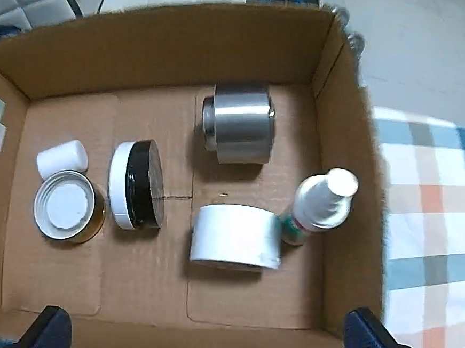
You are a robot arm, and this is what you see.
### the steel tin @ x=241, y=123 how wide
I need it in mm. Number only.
57

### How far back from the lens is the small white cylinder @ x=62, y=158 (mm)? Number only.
289

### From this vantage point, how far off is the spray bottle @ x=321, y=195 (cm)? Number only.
17.0

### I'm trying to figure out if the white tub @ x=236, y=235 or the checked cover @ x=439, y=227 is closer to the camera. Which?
white tub

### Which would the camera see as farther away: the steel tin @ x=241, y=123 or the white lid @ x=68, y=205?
white lid

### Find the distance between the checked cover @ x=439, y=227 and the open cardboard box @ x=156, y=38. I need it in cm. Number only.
33.3

